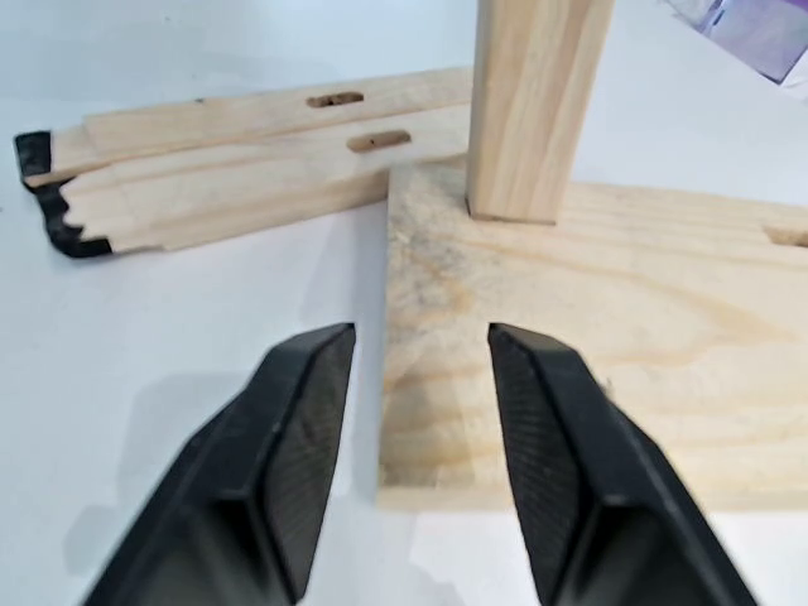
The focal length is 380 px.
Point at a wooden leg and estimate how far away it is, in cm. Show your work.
Location: (539, 47)
Edge pixels: (473, 103), (585, 112)
Apparent size = √((585 - 473)² + (112 - 103)²) = 112 px
Physical size ≈ 3.7 cm
Depth = focal length × physical size / apparent size = 380 × 3.7 / 112 = 12.6 cm
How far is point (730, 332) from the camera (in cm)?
13.7
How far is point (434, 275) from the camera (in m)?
0.135
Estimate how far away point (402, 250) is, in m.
0.140
